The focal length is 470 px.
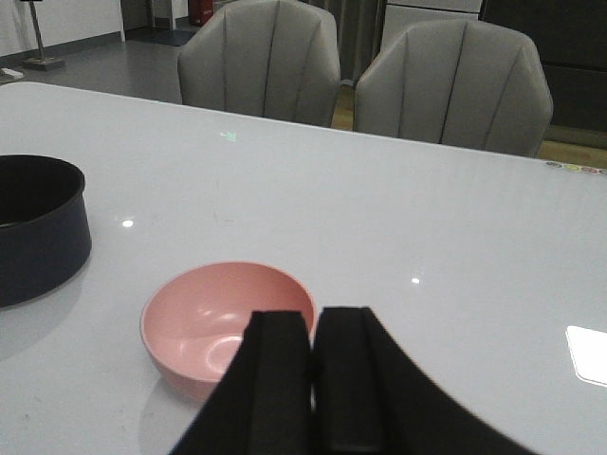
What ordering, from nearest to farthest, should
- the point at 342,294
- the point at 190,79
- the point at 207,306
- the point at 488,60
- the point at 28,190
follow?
the point at 207,306, the point at 342,294, the point at 28,190, the point at 488,60, the point at 190,79

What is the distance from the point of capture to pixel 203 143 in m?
0.81

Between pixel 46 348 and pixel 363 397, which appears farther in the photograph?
pixel 46 348

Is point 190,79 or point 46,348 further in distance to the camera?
point 190,79

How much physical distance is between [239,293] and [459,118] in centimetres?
100.0

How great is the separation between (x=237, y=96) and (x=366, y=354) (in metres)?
1.39

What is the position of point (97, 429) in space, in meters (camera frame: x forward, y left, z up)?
(0.334, 0.144, -0.151)

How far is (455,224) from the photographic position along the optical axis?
0.62m

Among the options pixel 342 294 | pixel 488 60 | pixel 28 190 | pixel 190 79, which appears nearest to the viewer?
pixel 342 294

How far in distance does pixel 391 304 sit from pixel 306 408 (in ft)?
1.33

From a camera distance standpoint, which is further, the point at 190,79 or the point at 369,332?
the point at 190,79

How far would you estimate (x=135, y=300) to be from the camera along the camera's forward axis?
17.82 inches

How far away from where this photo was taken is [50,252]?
1.412ft

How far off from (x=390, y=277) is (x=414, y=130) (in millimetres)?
847

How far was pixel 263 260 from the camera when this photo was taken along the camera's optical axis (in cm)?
52.4

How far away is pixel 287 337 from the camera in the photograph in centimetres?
9.8

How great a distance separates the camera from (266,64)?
54.52 inches

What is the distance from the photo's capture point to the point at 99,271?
0.49 meters

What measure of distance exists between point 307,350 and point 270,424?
21 millimetres

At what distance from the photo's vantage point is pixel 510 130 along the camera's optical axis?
1.15 metres

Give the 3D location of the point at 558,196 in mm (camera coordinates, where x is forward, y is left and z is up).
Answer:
(711, -388, 30)

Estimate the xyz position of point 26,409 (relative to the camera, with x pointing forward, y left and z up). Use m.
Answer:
(0.344, 0.201, -0.141)

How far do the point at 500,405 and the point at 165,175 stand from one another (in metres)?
0.52
